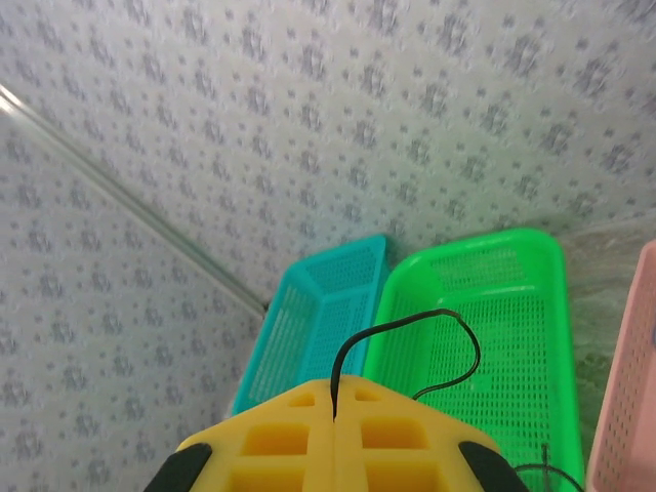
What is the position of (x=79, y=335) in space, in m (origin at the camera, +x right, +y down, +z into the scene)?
(-0.469, 0.168, 0.745)

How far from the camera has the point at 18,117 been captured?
2.473ft

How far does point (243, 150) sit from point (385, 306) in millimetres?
363

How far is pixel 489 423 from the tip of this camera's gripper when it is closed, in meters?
0.50

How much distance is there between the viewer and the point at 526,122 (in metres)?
0.53

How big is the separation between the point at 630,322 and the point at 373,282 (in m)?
0.35

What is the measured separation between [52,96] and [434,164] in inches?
27.32

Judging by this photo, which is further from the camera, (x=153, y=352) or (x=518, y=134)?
(x=153, y=352)

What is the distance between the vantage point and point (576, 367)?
1.623 feet

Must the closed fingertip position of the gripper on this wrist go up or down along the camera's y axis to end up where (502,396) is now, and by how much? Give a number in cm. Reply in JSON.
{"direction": "down", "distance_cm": 16.2}

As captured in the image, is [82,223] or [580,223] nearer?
[580,223]

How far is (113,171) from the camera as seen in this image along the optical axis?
2.759 ft

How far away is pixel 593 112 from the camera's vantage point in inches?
19.65

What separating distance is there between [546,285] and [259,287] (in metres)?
0.68

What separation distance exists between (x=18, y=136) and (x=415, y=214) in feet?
2.48

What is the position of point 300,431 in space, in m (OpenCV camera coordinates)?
(-0.005, 0.033, 0.071)

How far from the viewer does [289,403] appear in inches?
3.07

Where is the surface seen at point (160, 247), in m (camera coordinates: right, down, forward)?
(-0.388, 0.002, 0.917)

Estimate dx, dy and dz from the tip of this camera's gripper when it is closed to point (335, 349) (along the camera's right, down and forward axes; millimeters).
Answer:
(11, 163, 682)

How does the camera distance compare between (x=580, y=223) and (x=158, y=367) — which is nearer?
(x=580, y=223)

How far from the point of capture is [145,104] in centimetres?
68.2

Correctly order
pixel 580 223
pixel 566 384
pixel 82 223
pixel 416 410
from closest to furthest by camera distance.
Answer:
pixel 416 410 < pixel 566 384 < pixel 580 223 < pixel 82 223

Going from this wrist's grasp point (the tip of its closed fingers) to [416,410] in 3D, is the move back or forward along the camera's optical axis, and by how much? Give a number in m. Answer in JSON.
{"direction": "back", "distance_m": 0.020}

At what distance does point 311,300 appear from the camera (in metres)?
0.88

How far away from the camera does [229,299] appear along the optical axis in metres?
1.03

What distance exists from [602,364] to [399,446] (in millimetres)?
526

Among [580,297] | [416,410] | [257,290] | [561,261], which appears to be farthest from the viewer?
[257,290]
